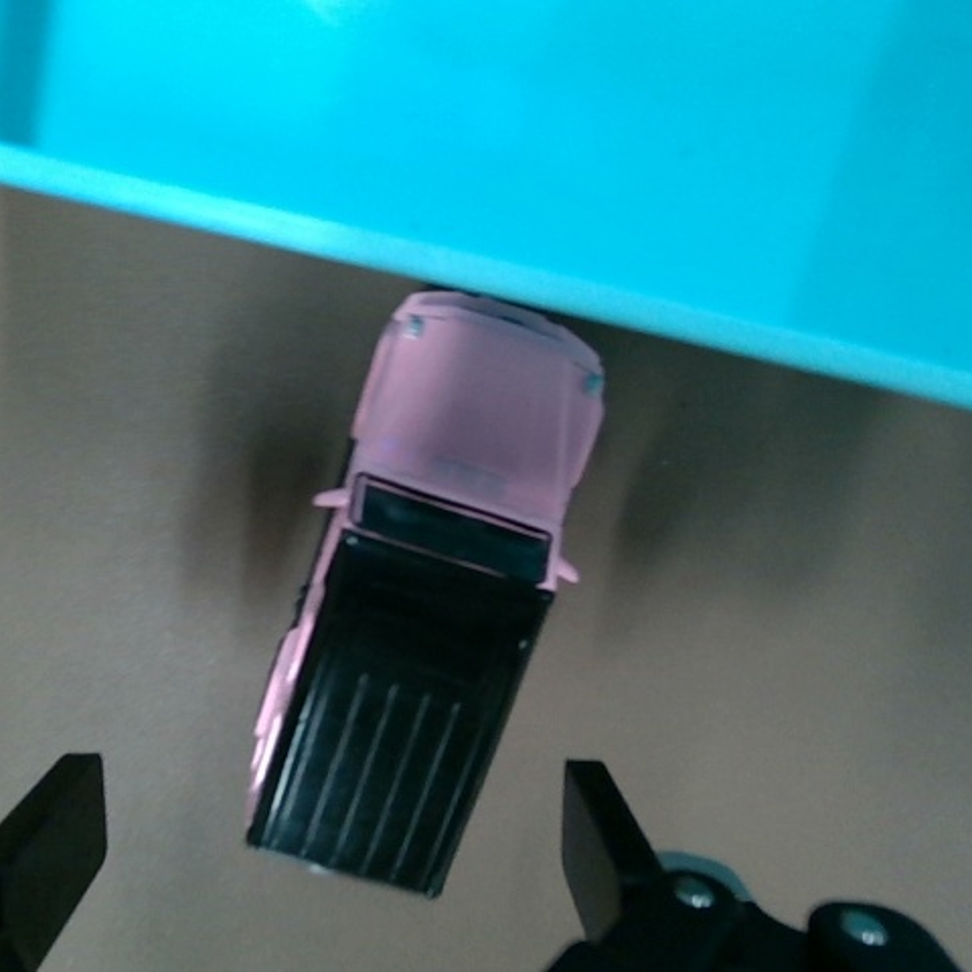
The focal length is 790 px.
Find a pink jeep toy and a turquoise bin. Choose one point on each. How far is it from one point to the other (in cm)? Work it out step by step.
Pink jeep toy: at (438, 572), depth ~ 14.2 cm
Turquoise bin: at (794, 183), depth ~ 18.3 cm
Gap in the image plane ~ 12.3 cm
Depth gap = 18.3 - 14.2 = 4.1 cm
Straight-line distance = sqrt(gap in the image plane**2 + depth gap**2) = sqrt(12.3**2 + 4.1**2) = 13.0 cm
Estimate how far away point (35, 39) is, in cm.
17.3
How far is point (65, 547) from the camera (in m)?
0.200
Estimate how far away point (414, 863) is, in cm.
15.3
